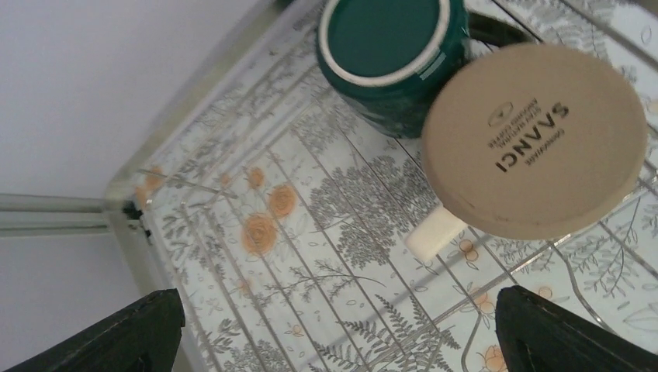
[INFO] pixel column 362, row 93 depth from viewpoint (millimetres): 178
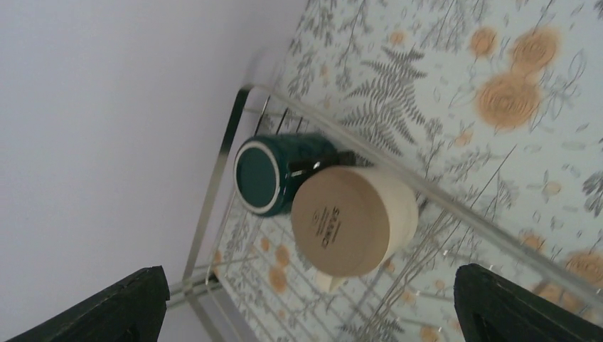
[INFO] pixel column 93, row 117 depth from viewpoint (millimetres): 304
